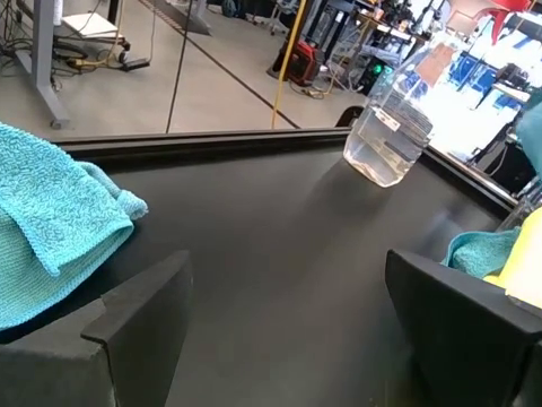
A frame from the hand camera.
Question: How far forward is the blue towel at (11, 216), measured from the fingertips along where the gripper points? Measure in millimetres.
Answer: Around 89 millimetres

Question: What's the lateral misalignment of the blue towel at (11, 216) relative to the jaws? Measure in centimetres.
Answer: Left: 14.4 centimetres

